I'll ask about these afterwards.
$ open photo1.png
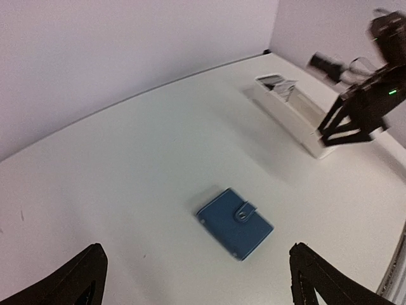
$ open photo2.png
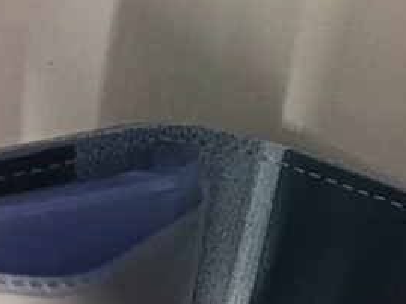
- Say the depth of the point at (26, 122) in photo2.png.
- Somewhere near 15.4 cm.
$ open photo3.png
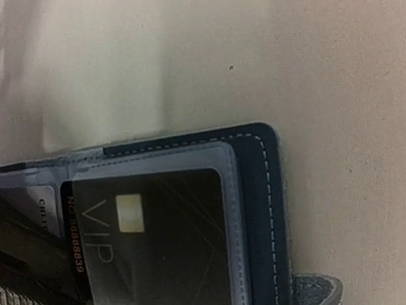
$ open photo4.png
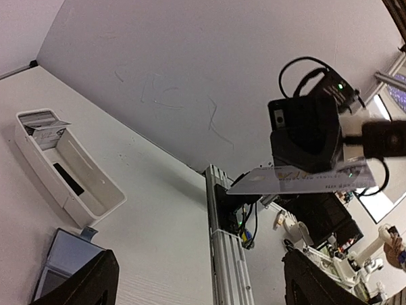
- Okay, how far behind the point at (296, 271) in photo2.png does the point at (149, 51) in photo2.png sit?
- Roughly 2.1 cm farther from the camera.
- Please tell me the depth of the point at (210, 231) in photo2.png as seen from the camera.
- It's 10.2 cm away.
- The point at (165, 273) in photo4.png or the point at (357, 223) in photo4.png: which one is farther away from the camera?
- I think the point at (357, 223) in photo4.png.
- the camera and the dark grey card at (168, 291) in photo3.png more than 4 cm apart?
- Yes.
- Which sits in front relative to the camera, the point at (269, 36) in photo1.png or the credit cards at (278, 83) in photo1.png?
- The credit cards at (278, 83) in photo1.png is nearer the lens.
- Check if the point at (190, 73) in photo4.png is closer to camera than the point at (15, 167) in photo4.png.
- No.
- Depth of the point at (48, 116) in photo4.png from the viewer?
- Roughly 40.8 cm.
